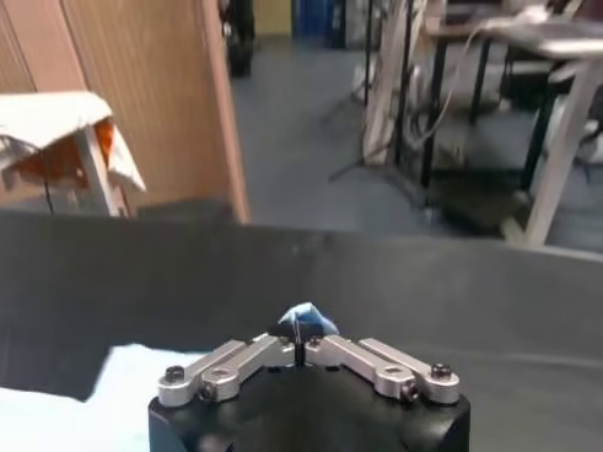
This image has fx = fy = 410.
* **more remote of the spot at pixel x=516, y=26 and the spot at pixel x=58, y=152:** The spot at pixel x=516, y=26.
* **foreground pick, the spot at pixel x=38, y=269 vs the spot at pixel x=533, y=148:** The spot at pixel x=38, y=269.
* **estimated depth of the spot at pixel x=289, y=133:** 305 cm.
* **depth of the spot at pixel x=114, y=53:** 154 cm.
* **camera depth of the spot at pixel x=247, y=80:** 455 cm.
